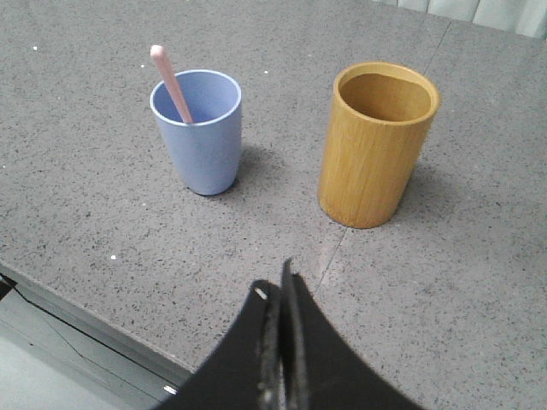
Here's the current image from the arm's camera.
- the surface at (x=91, y=299) distance from viewpoint: 35.7 cm
- direct distance the surface at (x=91, y=299)–the surface at (x=402, y=51): 51.3 cm
- camera-to-surface at (x=528, y=335) distance: 33.8 cm
- closest to lens, the surface at (x=402, y=51) or the surface at (x=430, y=185): the surface at (x=430, y=185)
- camera-to-surface at (x=540, y=350) distance: 33.0 cm
- the surface at (x=401, y=130) camera distance: 30.8 cm
- 3D distance between the surface at (x=540, y=350) and the surface at (x=58, y=57): 64.9 cm
